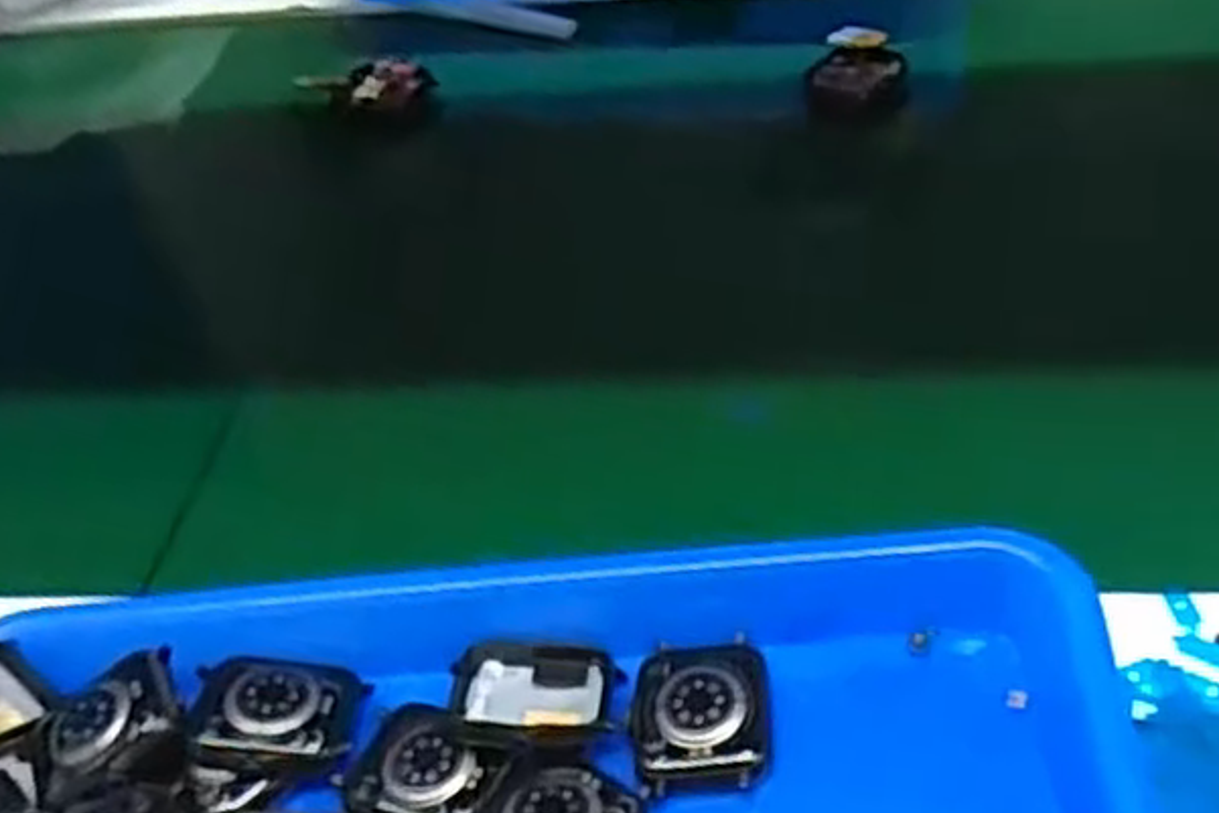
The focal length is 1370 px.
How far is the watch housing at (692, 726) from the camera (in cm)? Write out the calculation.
Edge pixels: (700, 646), (700, 789)
Real span ≈ 3.9 cm
Span in pixels = 789 - 646 = 143 px
Distance = focal length * real span / span in pixels = 1370 * 3.9 / 143 = 37.4 cm
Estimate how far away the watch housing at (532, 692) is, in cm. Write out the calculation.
Edge pixels: (453, 687), (611, 695)
Real span ≈ 4.5 cm
Span in pixels = sqrt((611 - 453)^2 + (695 - 687)^2) = 158 px
Distance = focal length * real span / span in pixels = 1370 * 4.5 / 158 = 39.0 cm
